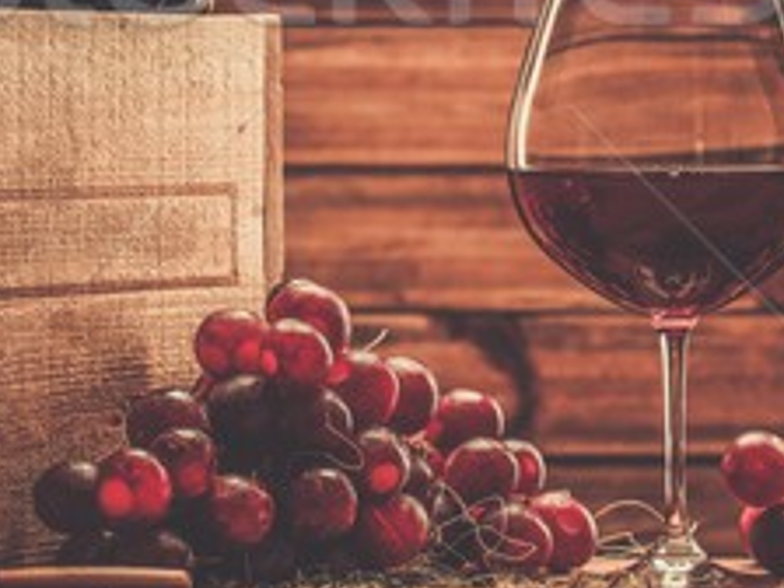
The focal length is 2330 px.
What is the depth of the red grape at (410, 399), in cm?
111.3
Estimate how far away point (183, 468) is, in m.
0.969
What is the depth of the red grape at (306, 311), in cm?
111.6
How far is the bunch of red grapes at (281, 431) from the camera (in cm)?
101.9
